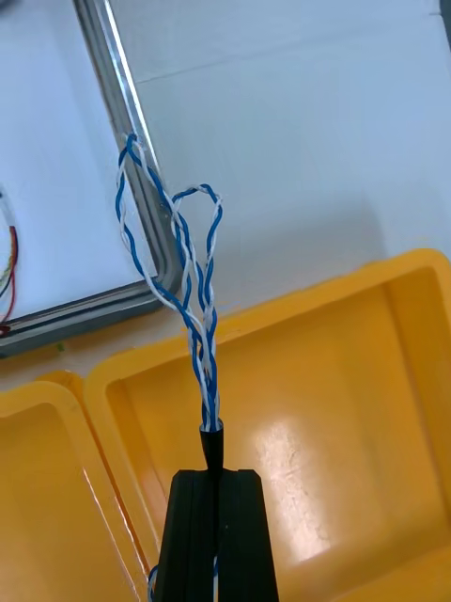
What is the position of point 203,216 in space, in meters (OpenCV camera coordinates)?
(-0.012, -0.074, 0.329)

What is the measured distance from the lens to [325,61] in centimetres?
34.1

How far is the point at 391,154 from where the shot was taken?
0.358 m

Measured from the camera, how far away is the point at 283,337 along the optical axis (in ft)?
1.136

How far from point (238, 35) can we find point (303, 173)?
5.28 inches

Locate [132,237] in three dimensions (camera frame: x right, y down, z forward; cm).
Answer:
(-7.2, -5.3, 31.4)

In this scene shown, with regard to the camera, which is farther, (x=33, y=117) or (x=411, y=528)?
(x=411, y=528)

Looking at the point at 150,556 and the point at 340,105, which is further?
the point at 340,105

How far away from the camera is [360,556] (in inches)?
14.77

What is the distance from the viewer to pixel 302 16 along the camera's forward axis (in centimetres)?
33.5

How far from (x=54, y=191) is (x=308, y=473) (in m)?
0.345

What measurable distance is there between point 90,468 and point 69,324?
107 millimetres

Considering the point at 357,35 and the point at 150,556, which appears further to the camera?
the point at 357,35

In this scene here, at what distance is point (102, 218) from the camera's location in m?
0.311

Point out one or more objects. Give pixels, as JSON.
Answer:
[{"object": "cable", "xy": [194, 282]}]

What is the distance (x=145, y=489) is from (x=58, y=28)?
1.219ft

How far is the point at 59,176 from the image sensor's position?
30.3 centimetres

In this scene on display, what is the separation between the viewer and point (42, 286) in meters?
0.305
